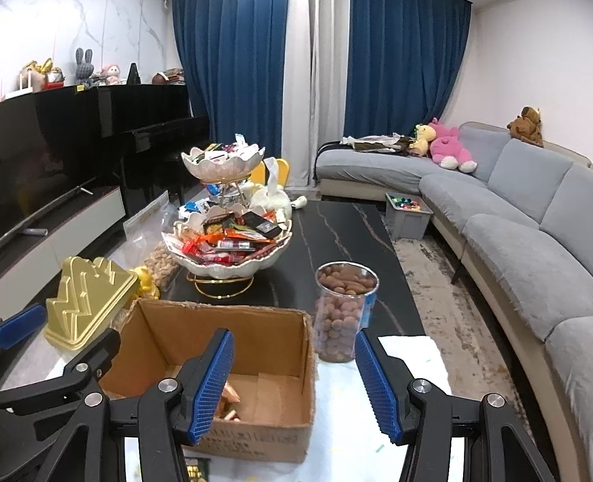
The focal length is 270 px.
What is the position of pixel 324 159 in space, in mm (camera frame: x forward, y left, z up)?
(1882, -200, 589)

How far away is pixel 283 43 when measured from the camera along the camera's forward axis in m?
2.035

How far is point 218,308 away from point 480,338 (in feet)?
3.664

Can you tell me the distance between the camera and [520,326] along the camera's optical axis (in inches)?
25.81

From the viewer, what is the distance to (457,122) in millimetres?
2279

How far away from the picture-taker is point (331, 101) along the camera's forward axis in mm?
2336

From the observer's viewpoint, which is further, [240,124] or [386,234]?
[240,124]

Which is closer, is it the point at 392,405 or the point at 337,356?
the point at 392,405

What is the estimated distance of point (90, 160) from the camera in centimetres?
141.0

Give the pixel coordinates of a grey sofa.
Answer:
[552,222]

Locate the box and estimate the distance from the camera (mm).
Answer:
(273, 438), 196 mm

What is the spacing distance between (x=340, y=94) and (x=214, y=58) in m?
1.297

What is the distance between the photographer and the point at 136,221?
1.733 ft

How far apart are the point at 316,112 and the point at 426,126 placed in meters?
1.045

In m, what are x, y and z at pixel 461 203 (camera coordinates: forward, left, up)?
(1.202, -0.853, 0.211)

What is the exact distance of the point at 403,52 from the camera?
196.3cm

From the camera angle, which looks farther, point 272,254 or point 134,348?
point 272,254

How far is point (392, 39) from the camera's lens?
1.923m

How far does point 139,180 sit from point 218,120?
1098 millimetres
